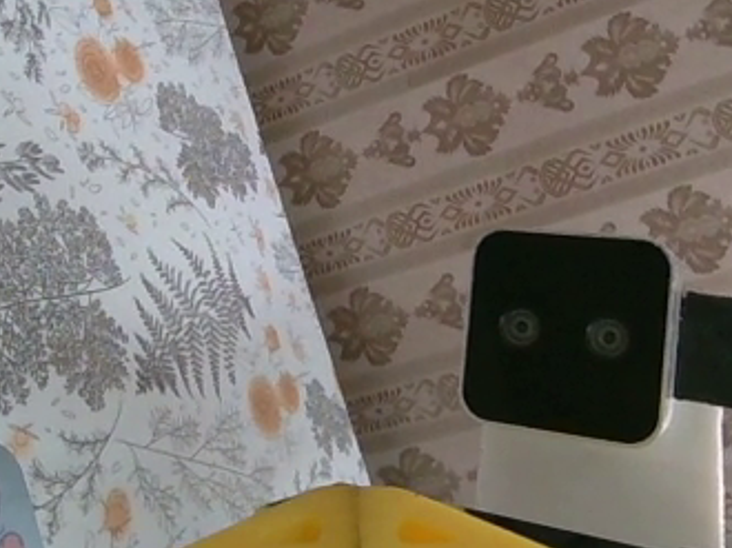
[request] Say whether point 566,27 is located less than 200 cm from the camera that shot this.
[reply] Yes
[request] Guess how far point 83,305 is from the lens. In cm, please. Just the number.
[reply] 42.7
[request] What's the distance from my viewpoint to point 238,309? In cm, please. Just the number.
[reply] 57.9
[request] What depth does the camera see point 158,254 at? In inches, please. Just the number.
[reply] 19.9
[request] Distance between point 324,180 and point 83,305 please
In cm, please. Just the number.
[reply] 34.8
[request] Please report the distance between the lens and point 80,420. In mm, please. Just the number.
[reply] 402
